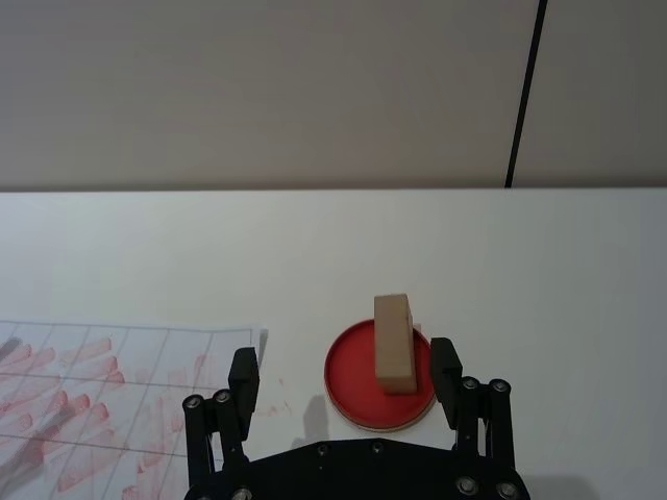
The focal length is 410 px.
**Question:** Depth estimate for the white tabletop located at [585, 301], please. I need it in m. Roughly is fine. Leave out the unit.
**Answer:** 0.27

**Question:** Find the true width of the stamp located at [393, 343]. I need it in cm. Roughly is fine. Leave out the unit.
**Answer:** 2

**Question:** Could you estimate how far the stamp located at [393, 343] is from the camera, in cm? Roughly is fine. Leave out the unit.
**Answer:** 23

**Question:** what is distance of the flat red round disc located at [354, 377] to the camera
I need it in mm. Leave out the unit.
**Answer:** 255

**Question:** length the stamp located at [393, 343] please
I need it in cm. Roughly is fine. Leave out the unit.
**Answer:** 6

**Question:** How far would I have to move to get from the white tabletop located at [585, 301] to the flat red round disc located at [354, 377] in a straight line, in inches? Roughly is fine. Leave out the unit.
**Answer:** 6

